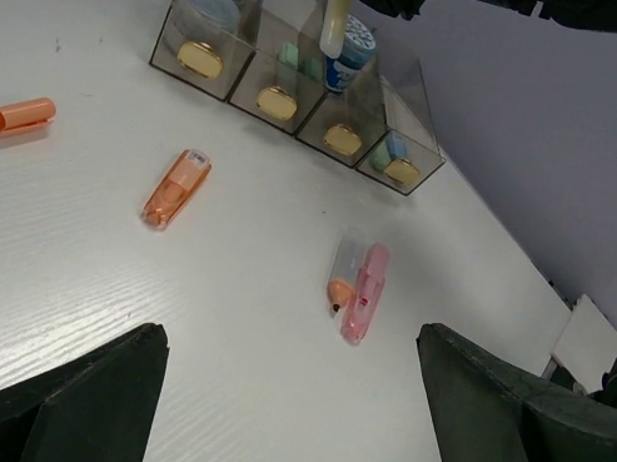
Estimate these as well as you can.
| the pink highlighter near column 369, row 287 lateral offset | 0.06 metres to the right |
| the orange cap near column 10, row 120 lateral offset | 0.19 metres to the left |
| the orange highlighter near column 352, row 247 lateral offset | 0.05 metres to the right |
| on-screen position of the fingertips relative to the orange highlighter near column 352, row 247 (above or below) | below |
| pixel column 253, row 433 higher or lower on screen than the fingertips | lower |
